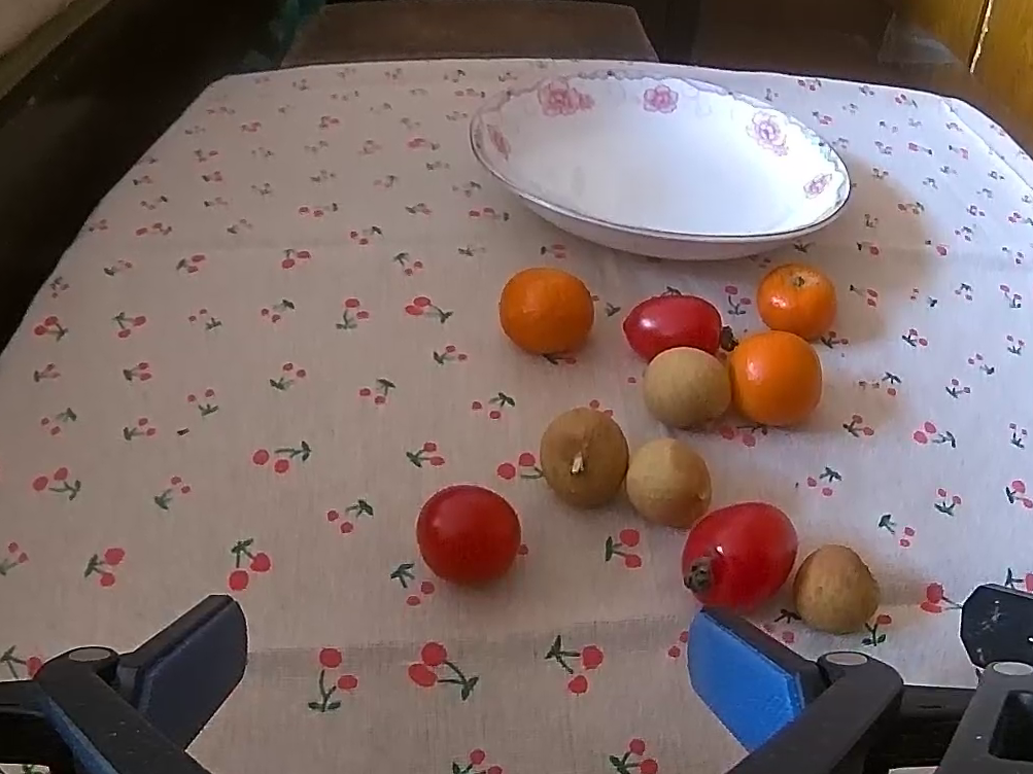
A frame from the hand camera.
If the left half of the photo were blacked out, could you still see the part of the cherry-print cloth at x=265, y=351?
no

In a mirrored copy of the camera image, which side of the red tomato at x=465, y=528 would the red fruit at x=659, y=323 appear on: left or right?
left

